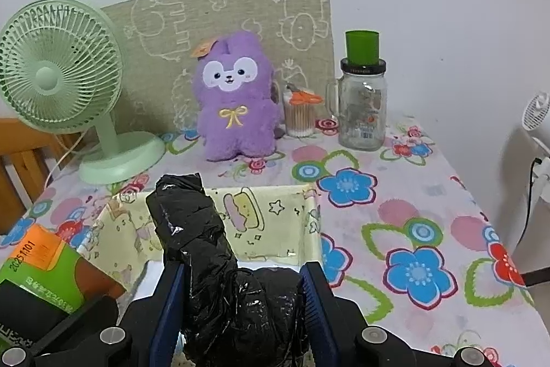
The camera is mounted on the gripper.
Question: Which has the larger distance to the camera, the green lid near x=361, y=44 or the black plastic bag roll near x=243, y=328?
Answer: The green lid is the more distant one.

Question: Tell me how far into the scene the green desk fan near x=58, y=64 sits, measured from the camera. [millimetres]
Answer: Depth: 388 millimetres.

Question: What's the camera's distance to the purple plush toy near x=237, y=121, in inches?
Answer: Looks like 20.4 inches.

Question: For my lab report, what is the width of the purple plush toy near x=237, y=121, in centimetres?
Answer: It measures about 12.1 centimetres.

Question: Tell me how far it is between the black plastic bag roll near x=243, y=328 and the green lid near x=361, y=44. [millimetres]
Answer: roughly 451 millimetres

